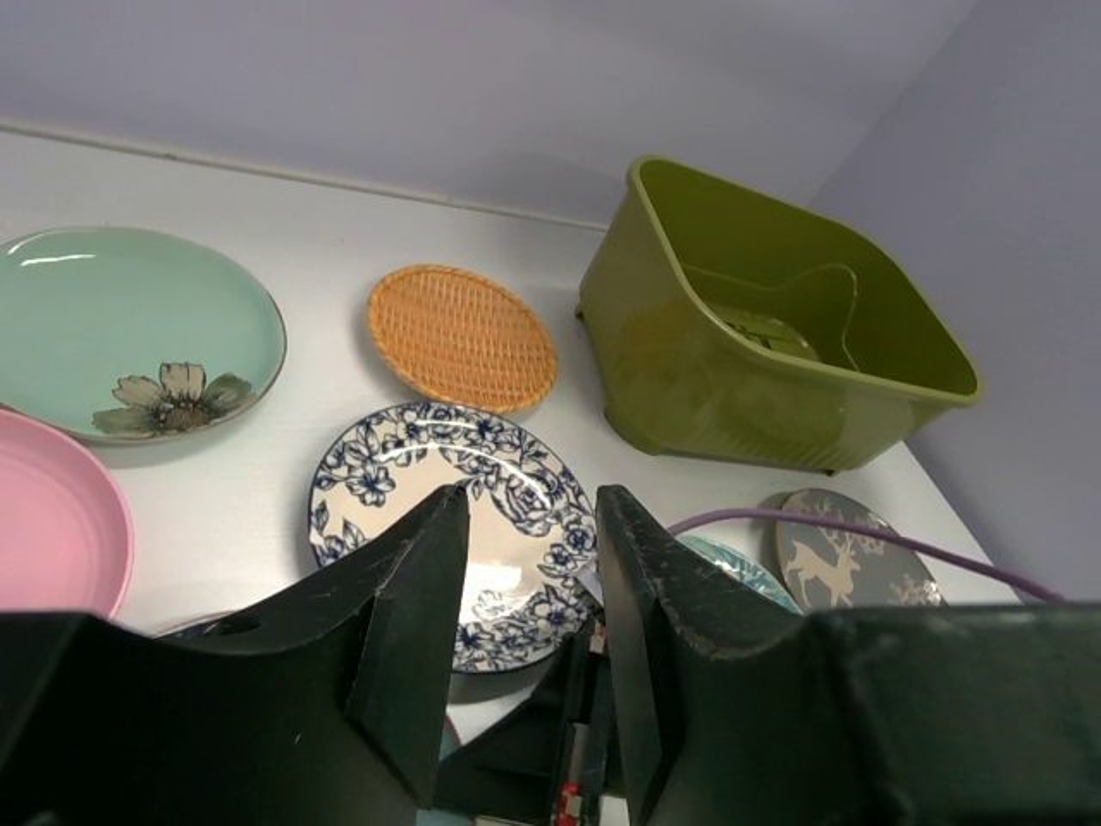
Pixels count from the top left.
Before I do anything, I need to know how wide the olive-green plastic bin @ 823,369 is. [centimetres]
Approximately 36 cm.

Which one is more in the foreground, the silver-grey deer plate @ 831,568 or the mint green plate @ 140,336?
The mint green plate.

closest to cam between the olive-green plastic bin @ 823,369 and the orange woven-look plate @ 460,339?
The olive-green plastic bin.

